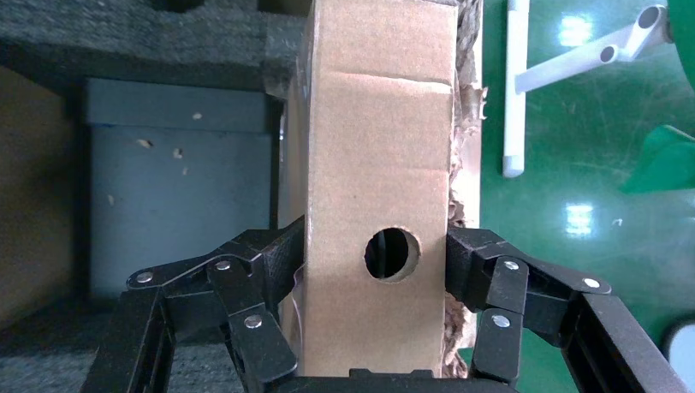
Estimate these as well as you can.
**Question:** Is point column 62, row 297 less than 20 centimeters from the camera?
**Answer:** no

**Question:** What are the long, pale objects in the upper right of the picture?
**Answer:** White tubes or pipes

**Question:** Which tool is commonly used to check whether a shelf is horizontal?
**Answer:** A spirit level

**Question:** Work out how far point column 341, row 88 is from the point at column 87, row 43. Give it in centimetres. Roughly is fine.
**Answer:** 25 centimeters

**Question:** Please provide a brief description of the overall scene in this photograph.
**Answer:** A black two-fingered gripper is positioned around a brown, box-like object that has a round hole in its face. To the left is a dark rectangular item surrounded by rough grey material, with a few small pale flecks on it. To the right is a shiny green surface with white tubes lying on or above it.

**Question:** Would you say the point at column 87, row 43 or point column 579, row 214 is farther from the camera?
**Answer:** point column 579, row 214

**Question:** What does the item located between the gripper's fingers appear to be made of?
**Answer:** Cardboard

